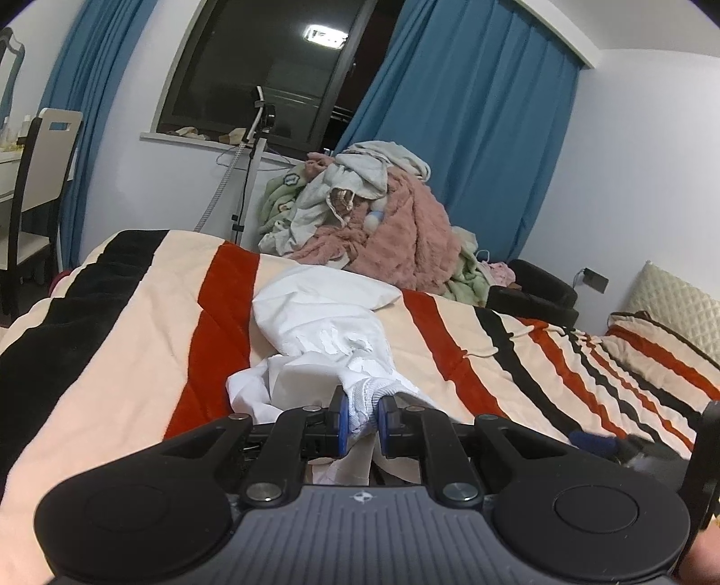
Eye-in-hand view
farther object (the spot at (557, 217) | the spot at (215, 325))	The spot at (557, 217).
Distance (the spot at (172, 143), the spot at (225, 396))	1.6 m.
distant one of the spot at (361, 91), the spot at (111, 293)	The spot at (361, 91).
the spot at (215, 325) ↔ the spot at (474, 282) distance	1.3 m.
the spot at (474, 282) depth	1.5 m.
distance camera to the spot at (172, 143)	1.3 m.
